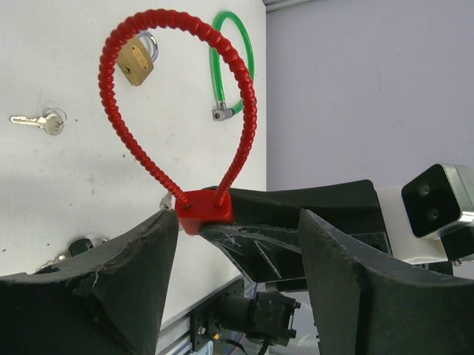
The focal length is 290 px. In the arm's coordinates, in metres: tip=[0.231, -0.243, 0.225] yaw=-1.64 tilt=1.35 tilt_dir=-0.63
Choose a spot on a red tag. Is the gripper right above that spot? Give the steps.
Red tag: at (201, 214)
Going straight down, the gripper lands at: (2, 211)
Error right in the picture ≈ 0.008 m
Error up in the picture ≈ 0.001 m
Picture right, in the arm's axes = (cos(yaw), sin(yaw)) = (cos(-1.64), sin(-1.64)) = (-0.069, -0.998)
Picture up, in the arm's axes = (-sin(yaw), cos(yaw)) = (0.998, -0.069)
Move = error right × picture right + error up × picture up = 0.008 × (-0.069, -0.998) + 0.001 × (0.998, -0.069) = (0.000, -0.008) m
Goal = tip + move = (0.231, -0.243) + (0.000, -0.008) = (0.231, -0.251) m
Length of the move = √(0.000² + (-0.008)²) = 0.008 m
Lined up (within 0.02 m)? 0.008 < 0.02, so yes
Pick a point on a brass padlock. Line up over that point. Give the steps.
Brass padlock: at (134, 61)
Going straight down, the gripper lands at: (2, 211)
Error right in the picture ≈ 0.111 m
Error up in the picture ≈ 0.176 m
Picture right, in the arm's axes = (cos(yaw), sin(yaw)) = (cos(-1.64), sin(-1.64)) = (-0.069, -0.998)
Picture up, in the arm's axes = (-sin(yaw), cos(yaw)) = (0.998, -0.069)
Move = error right × picture right + error up × picture up = 0.111 × (-0.069, -0.998) + 0.176 × (0.998, -0.069) = (0.168, -0.123) m
Goal = tip + move = (0.231, -0.243) + (0.168, -0.123) = (0.399, -0.366) m
Length of the move = √(0.168² + (-0.123)²) = 0.208 m
Lined up before the move (within 0.02 m)? 0.208 ≥ 0.02, so no
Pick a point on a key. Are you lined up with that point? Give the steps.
Key: at (52, 123)
Going straight down, the gripper lands at: (2, 211)
Error right in the picture ≈ 0.032 m
Error up in the picture ≈ 0.081 m
Picture right, in the arm's axes = (cos(yaw), sin(yaw)) = (cos(-1.64), sin(-1.64)) = (-0.069, -0.998)
Picture up, in the arm's axes = (-sin(yaw), cos(yaw)) = (0.998, -0.069)
Move = error right × picture right + error up × picture up = 0.032 × (-0.069, -0.998) + 0.081 × (0.998, -0.069) = (0.079, -0.038) m
Goal = tip + move = (0.231, -0.243) + (0.079, -0.038) = (0.310, -0.281) m
Length of the move = √(0.079² + (-0.038)²) = 0.088 m
Lined up (within 0.02 m)? 0.088 ≥ 0.02, so no
